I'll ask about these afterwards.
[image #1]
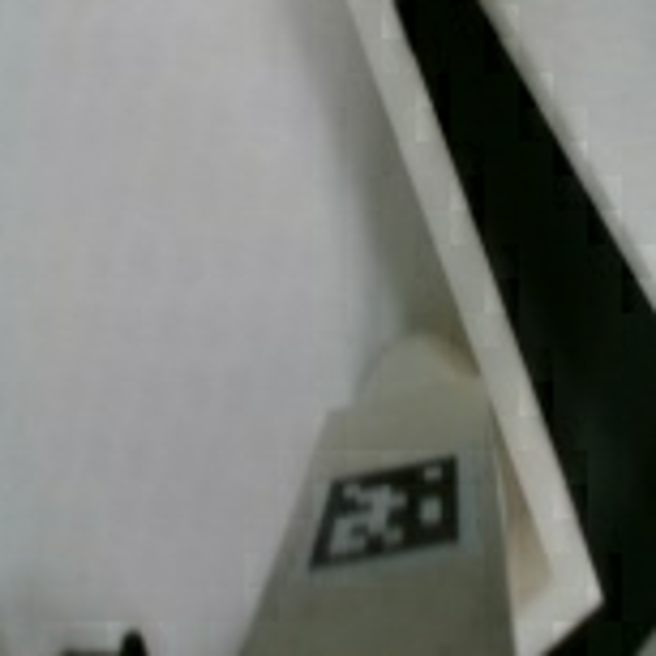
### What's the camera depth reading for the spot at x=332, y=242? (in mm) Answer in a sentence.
The distance from the camera to the spot at x=332, y=242 is 152 millimetres.

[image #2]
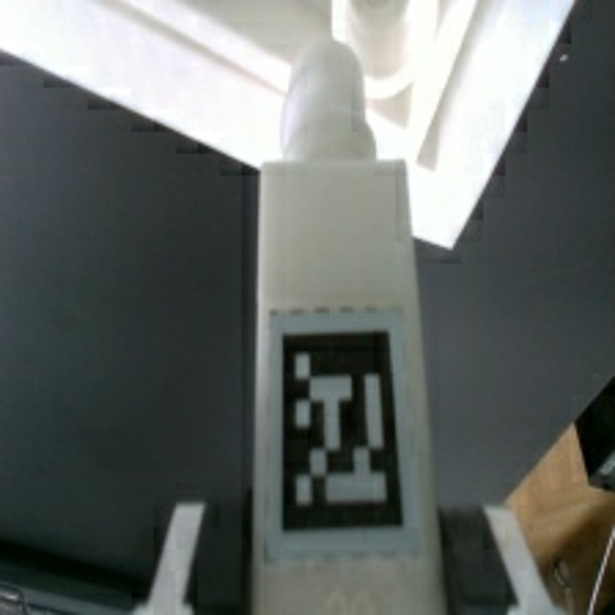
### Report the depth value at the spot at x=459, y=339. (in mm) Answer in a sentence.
The depth of the spot at x=459, y=339 is 251 millimetres.

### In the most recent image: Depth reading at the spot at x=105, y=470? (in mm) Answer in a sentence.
The spot at x=105, y=470 has a depth from the camera of 322 millimetres.

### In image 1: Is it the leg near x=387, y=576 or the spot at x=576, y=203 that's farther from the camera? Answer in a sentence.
Between the spot at x=576, y=203 and the leg near x=387, y=576, the one that lies farther from the camera is the spot at x=576, y=203.

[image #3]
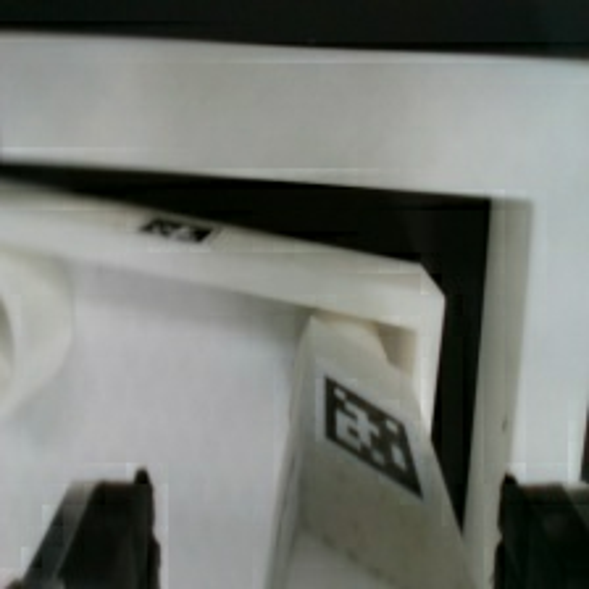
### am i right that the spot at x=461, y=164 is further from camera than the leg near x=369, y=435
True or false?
true

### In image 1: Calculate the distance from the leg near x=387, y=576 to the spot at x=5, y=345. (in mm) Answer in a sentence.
A string stretched from the leg near x=387, y=576 to the spot at x=5, y=345 would measure 122 millimetres.

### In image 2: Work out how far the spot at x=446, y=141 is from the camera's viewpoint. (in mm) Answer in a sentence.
Along the camera's viewing axis, the spot at x=446, y=141 is 156 millimetres out.

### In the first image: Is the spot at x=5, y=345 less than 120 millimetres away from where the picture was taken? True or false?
false

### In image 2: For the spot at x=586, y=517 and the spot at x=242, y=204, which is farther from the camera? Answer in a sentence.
Of the spot at x=586, y=517 and the spot at x=242, y=204, the one farther from the camera is the spot at x=586, y=517.

